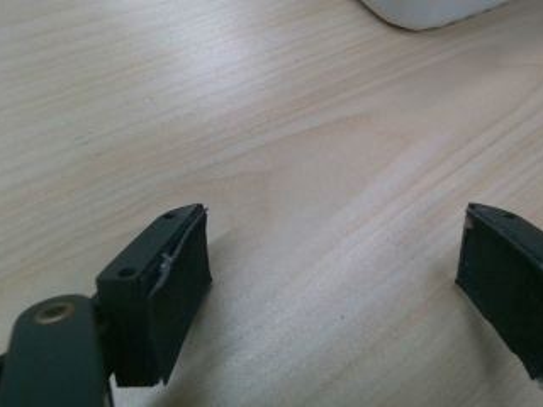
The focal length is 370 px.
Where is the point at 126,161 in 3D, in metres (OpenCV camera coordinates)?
(-0.049, -0.014, 0.129)

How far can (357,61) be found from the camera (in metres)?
0.154

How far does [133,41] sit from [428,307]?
155 millimetres

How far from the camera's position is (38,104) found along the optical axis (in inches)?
5.63

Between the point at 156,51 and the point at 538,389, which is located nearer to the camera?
the point at 538,389

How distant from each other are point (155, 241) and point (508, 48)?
0.173 m

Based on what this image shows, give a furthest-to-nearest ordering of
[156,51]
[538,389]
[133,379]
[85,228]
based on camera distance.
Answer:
[156,51] → [85,228] → [538,389] → [133,379]

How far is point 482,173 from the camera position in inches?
4.89

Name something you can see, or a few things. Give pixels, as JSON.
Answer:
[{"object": "container", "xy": [433, 12]}]

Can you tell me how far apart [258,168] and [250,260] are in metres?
0.033

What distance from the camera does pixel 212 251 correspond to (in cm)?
11.1

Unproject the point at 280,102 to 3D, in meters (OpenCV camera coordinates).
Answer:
(0.004, -0.039, 0.142)

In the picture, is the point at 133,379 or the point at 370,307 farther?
the point at 370,307

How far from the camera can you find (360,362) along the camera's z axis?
0.095 meters

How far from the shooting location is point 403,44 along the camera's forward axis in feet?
0.521

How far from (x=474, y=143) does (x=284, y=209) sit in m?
0.076

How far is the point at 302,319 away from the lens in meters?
0.101

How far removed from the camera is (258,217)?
117mm
